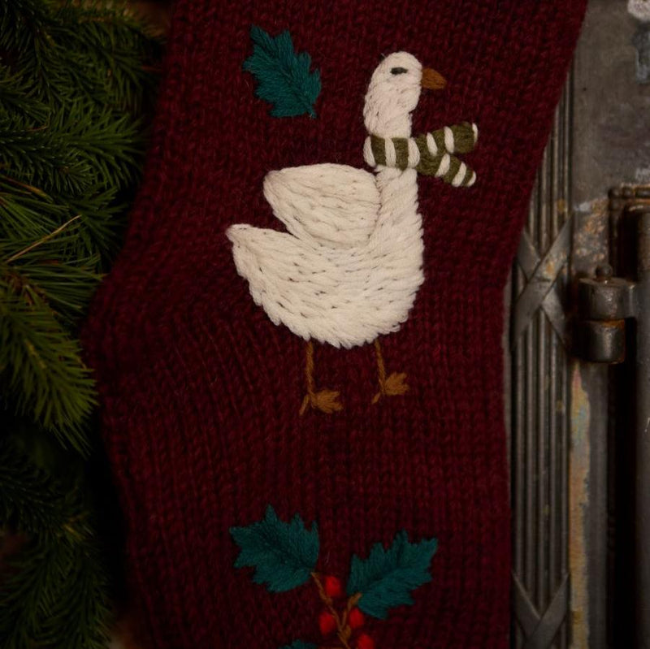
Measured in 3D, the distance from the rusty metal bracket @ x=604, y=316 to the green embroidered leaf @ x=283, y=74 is 19.0 cm.
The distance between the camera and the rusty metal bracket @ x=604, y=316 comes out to 43.3 cm.
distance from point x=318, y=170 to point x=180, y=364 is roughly 10.6 cm
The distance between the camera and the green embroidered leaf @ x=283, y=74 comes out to 39.6 cm.
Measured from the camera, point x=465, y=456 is 42.6 cm away.
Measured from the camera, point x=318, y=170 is 40.2 cm away.
